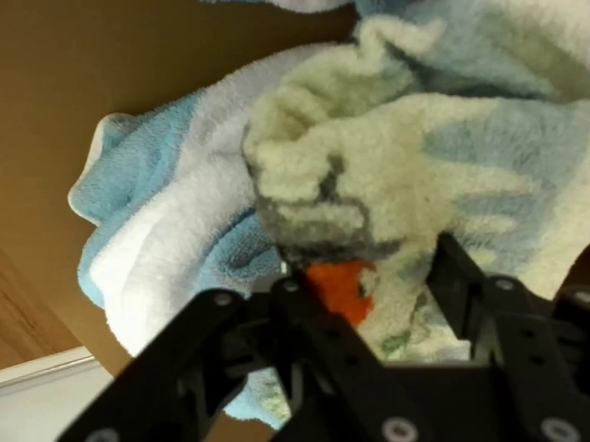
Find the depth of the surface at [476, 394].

approximately 3.5 inches

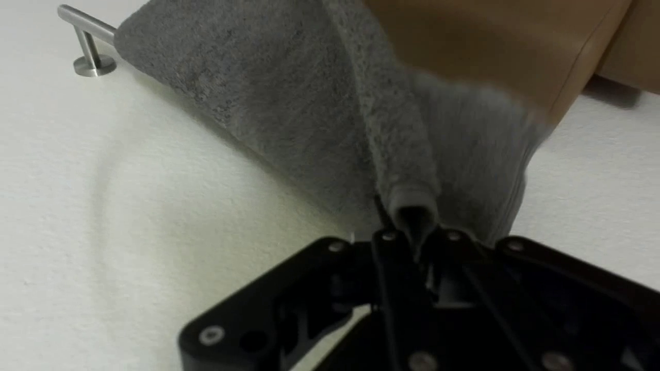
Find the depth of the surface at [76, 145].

approximately 15.1 inches

